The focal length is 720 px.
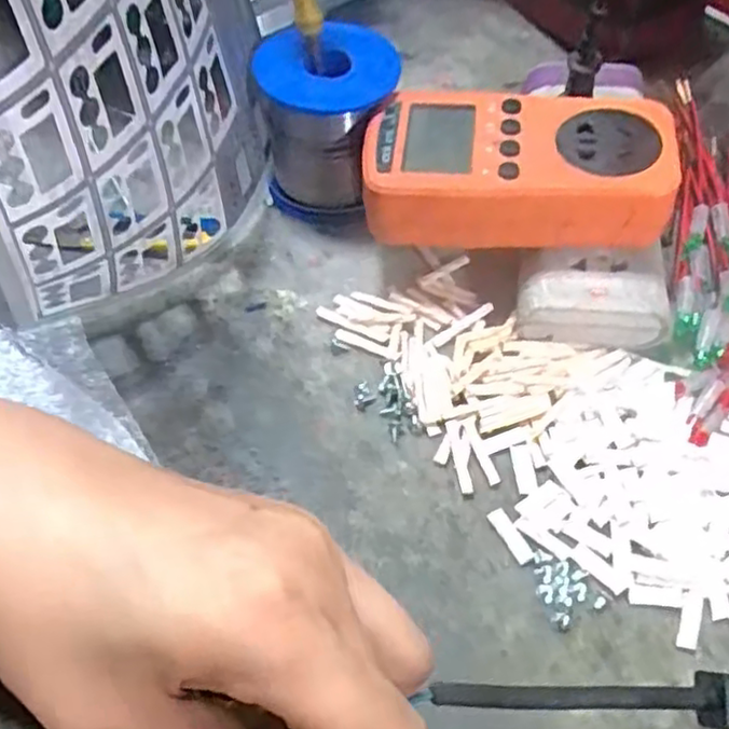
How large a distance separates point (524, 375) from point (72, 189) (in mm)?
187

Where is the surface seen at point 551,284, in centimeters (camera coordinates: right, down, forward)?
(8.0, -3.3, 31.3)

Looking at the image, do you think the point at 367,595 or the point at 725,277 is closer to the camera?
the point at 367,595

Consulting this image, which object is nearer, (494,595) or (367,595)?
(367,595)

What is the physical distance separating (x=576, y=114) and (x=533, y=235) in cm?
5.6

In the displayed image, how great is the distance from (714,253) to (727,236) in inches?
0.66

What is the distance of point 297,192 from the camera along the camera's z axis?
0.368 meters

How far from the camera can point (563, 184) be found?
0.988 ft

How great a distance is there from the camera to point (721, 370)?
0.309 m

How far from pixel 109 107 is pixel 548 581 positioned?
221 millimetres

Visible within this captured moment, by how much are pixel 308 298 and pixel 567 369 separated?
4.83 inches

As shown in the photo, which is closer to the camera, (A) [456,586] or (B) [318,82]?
(A) [456,586]

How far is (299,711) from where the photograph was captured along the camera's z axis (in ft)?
0.439

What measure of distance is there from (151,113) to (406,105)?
0.120 meters

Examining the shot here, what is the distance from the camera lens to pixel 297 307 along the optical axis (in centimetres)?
34.0

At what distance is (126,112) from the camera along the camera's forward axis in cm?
25.1

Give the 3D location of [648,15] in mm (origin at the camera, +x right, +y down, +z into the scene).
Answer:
(161, -194, 435)

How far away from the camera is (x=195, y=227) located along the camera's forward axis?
0.328 m

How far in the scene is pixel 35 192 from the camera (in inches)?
9.21

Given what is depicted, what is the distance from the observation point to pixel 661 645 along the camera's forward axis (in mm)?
245

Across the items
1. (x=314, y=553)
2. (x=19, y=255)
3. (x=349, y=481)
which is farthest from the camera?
(x=349, y=481)

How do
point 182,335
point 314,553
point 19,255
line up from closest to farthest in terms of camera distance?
point 314,553
point 19,255
point 182,335

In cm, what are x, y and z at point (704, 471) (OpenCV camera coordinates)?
(13.5, 4.3, 28.3)
